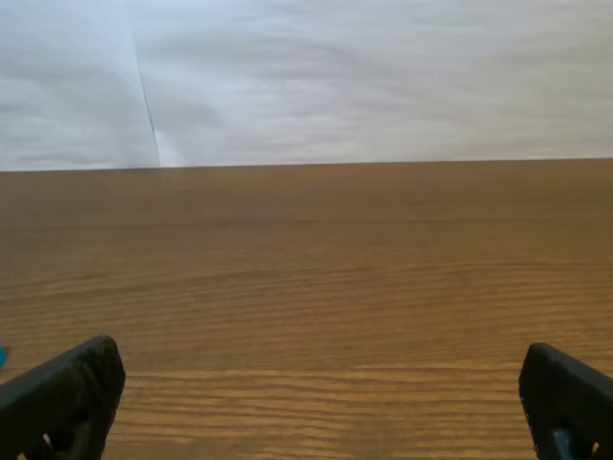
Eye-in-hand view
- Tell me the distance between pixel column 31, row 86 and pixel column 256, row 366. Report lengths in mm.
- 526 millimetres.
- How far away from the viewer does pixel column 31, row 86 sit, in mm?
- 583 millimetres.
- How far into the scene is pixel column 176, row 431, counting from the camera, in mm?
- 273 millimetres.
